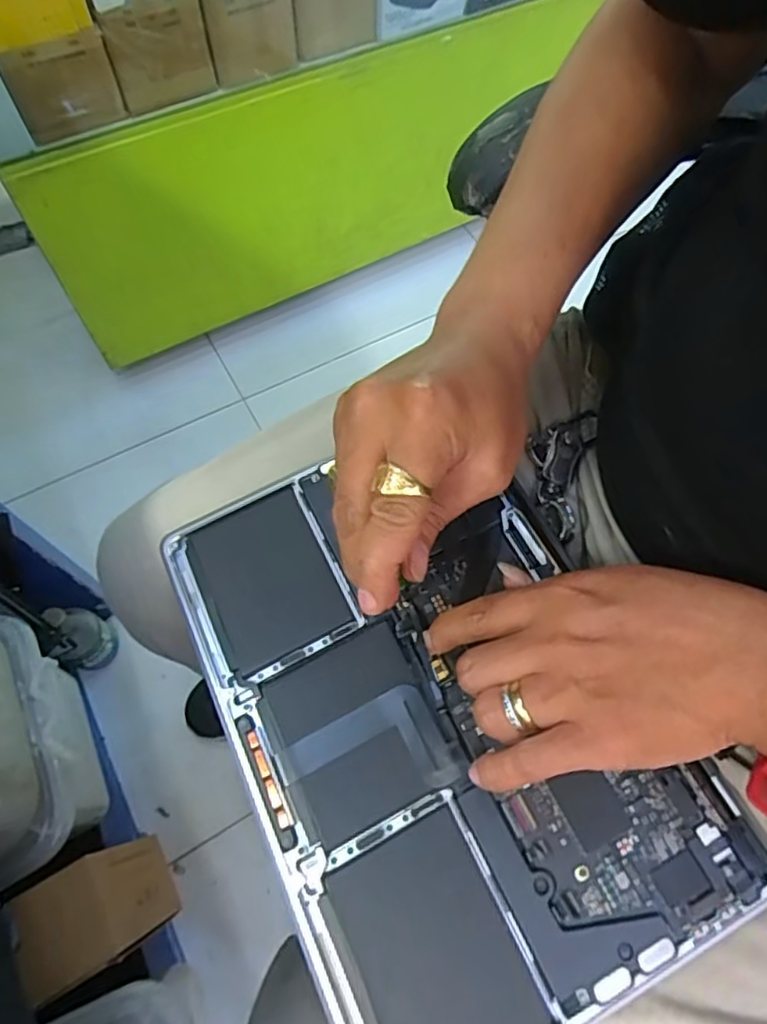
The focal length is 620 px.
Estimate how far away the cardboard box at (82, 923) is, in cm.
56.8
